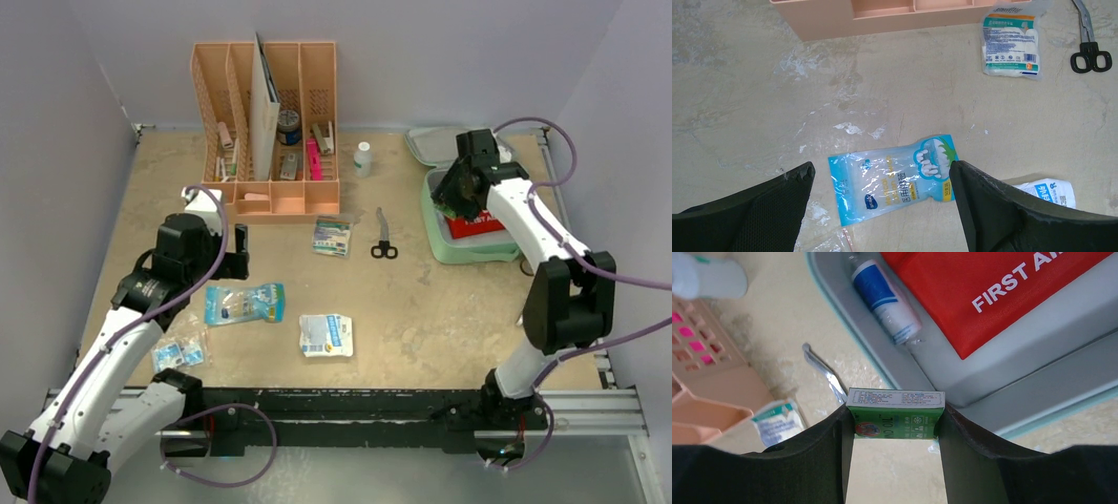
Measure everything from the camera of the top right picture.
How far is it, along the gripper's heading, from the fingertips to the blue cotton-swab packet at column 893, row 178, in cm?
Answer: 7.1 centimeters forward.
